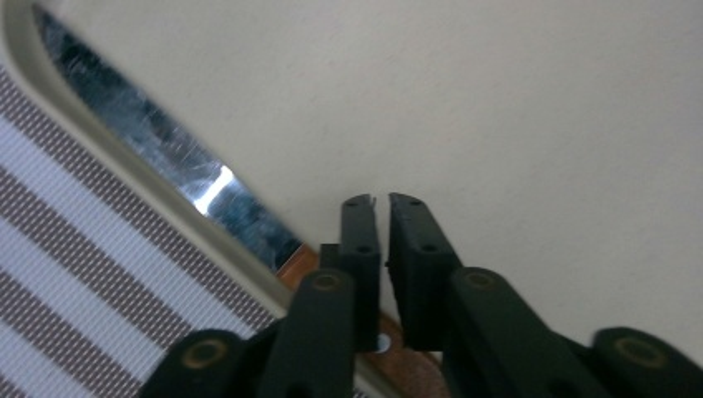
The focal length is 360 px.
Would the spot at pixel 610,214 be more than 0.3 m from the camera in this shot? no
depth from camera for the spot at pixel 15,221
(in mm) 120 mm
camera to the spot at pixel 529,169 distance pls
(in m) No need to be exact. 0.14 m
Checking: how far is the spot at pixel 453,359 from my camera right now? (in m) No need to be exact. 0.07 m
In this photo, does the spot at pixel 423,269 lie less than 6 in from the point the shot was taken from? yes
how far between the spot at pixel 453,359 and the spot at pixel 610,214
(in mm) 119 mm
